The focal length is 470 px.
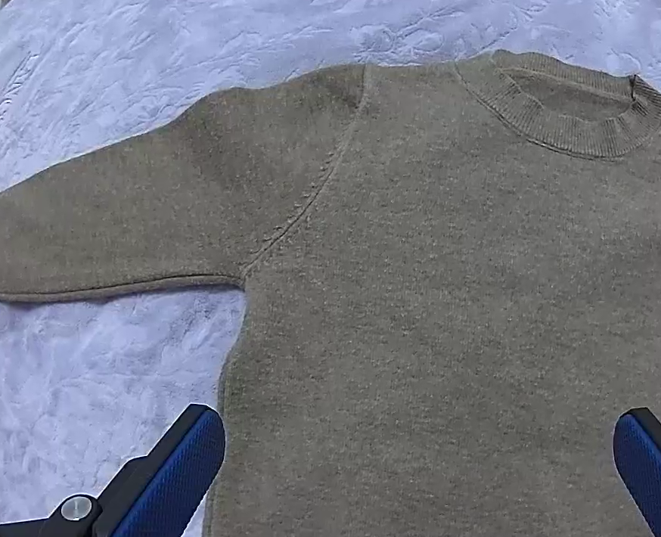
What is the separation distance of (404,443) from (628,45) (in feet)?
1.298

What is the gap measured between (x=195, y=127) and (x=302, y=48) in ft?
0.383

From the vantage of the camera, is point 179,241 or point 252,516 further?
point 179,241

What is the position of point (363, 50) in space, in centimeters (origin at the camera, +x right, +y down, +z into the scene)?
(2.3, -18.9, 37.3)

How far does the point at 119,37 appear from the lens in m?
0.450

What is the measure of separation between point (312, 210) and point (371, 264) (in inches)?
2.33

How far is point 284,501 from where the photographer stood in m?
0.262

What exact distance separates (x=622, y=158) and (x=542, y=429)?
8.44 inches

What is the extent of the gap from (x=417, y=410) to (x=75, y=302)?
0.280 meters

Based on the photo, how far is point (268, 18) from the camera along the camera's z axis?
41.0cm

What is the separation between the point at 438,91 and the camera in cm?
34.2

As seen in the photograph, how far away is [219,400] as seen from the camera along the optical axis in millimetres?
294

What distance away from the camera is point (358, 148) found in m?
0.336

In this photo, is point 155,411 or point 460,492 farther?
point 155,411

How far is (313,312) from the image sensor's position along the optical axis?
0.994 feet

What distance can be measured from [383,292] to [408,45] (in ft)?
0.735

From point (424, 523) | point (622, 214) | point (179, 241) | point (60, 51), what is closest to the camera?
point (424, 523)

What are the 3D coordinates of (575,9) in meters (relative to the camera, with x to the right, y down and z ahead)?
(0.224, -0.254, 0.352)

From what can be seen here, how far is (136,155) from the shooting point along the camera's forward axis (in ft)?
1.229

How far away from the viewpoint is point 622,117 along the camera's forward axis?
12.07 inches

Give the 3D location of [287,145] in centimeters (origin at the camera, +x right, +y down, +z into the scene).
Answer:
(-3.4, -9.3, 34.7)

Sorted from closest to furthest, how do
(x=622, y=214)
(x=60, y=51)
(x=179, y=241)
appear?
(x=622, y=214), (x=179, y=241), (x=60, y=51)

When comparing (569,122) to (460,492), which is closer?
(460,492)
